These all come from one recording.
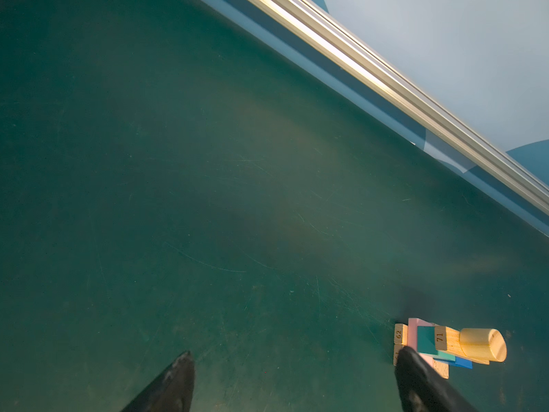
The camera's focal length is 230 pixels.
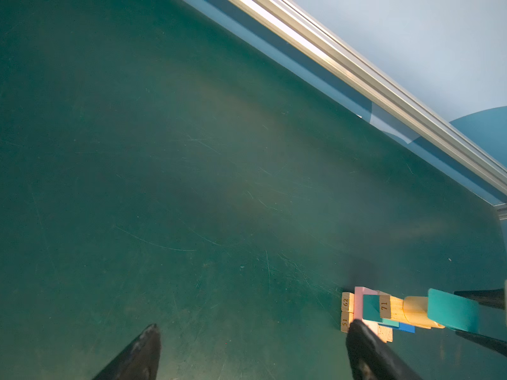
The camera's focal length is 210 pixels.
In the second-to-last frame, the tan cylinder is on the right.
